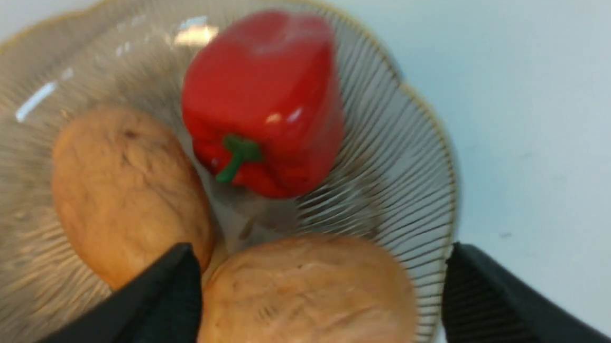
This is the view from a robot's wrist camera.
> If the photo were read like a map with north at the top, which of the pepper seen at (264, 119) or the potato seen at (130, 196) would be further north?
the pepper
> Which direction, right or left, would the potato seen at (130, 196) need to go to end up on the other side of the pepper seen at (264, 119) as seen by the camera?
right
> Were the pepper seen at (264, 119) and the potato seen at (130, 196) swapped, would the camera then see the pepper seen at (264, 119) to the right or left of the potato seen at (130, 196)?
left
